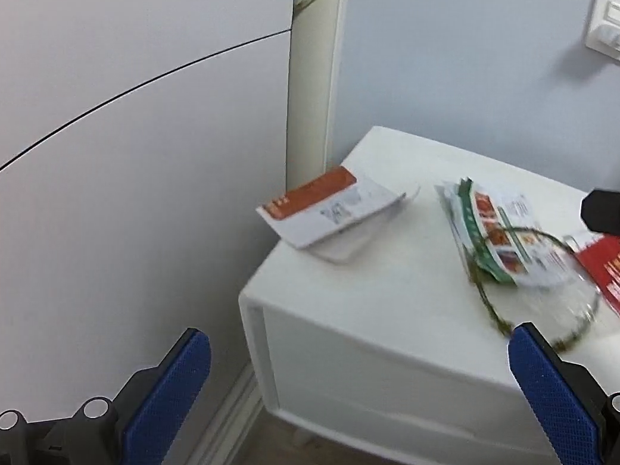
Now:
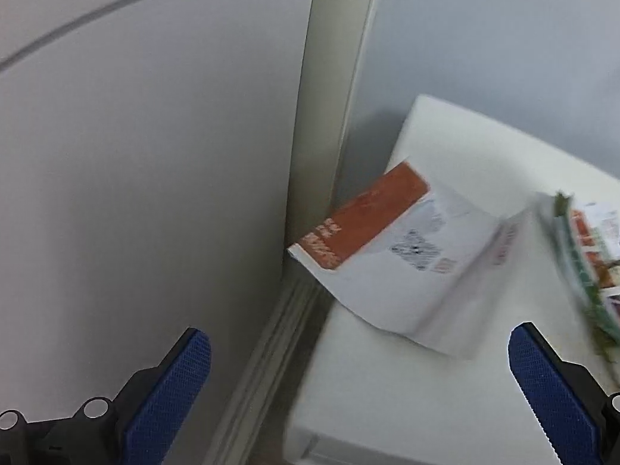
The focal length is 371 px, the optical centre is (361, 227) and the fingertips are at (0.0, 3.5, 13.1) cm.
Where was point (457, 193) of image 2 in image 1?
[377, 184]
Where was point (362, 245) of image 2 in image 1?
[302, 209]
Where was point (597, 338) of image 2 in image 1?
[475, 274]
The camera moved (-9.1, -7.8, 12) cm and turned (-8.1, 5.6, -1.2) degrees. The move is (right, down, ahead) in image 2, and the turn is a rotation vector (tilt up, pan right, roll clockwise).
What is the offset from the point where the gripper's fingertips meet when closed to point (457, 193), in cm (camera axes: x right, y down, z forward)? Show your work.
In image 1: (377, 184)
Lens distortion: small
Corrected for the turn = (377, 184) rotated by (8.1, -5.6, 1.2) degrees = (342, 129)
Disparity in x = 342 - 457 = -115 px
Pixels from centre = 342 - 361 = -19 px
Depth = (focal length × move right - pixels from centre × move ahead) / disparity = (371 × (-9.1) - (-19) × 12) / (-115) = (-3376.1 - (-228)) / (-115) = -3148.1 / (-115) = 27.4 cm
Right of the camera ≈ 7.3 cm
Down from the camera ≈ -2.6 cm
From the fingertips = (right, down, depth) - fingertips = (7.3, -2.6, 27.4) - (0.0, 3.5, 13.1) = (7.3, -6.1, 14.3) cm
Between the fingers? no
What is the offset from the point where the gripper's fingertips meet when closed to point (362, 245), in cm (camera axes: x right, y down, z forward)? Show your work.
In image 1: (302, 209)
Lens distortion: small
Corrected for the turn = (302, 209) rotated by (8.1, -5.6, 1.2) degrees = (264, 153)
Disparity in x = 264 - 362 = -98 px
Pixels from centre = 264 - 361 = -97 px
Depth = (focal length × move right - pixels from centre × move ahead) / disparity = (371 × (-9.1) - (-97) × 12) / (-98) = (-3376.1 - (-1164)) / (-98) = -2212.1 / (-98) = 22.6 cm
Right of the camera = (x - centre x) × depth / focal length = (362 - 361) × 22.6 / 371 = 0.1 cm
Down from the camera = (y - centre y) × depth / focal length = (245 - 227) × 22.6 / 371 = 1.1 cm
From the fingertips = (right, down, depth) - fingertips = (0.1, 1.1, 22.6) - (0.0, 3.5, 13.1) = (0.1, -2.4, 9.5) cm
Between the fingers? no
